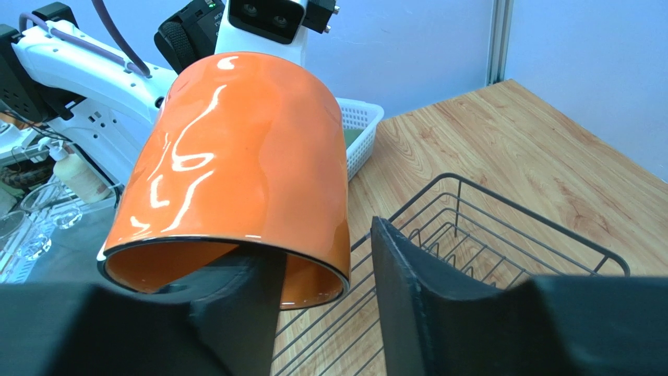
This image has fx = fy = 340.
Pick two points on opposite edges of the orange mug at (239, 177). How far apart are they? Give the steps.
True size ≈ 7.6 cm
Endpoints: (135, 165), (346, 190)
Size in the image = √((346 - 135)² + (190 - 165)²) = 212 px
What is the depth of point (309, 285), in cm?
14.7
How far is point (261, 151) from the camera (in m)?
0.111
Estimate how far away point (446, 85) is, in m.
0.888
